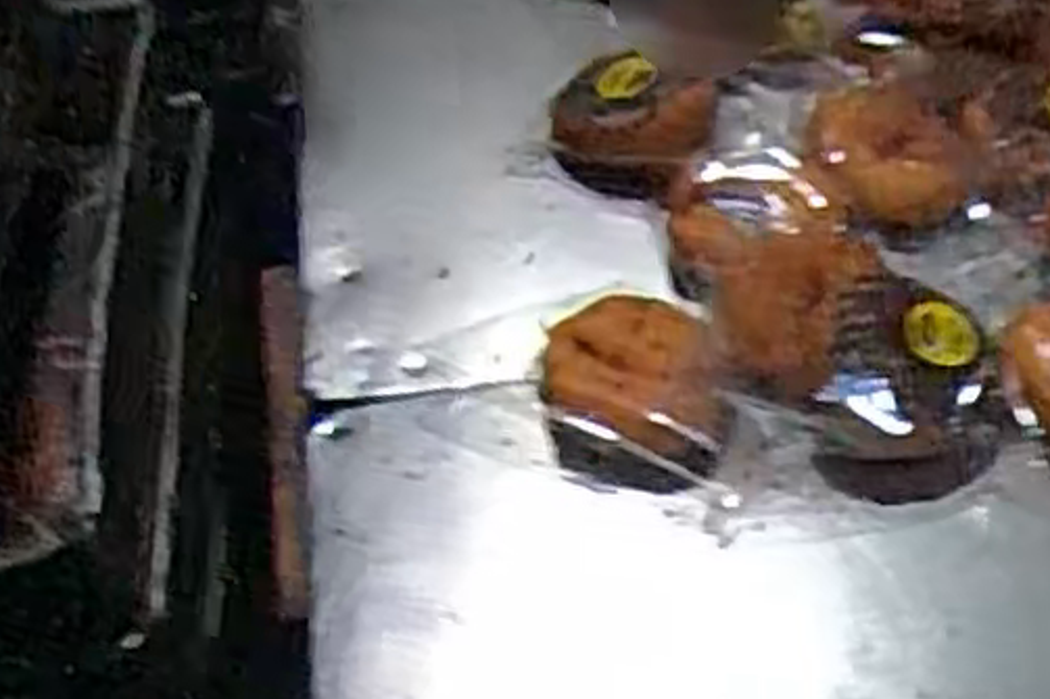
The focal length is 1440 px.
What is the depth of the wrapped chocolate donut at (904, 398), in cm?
70.2
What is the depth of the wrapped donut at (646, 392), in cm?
72.3
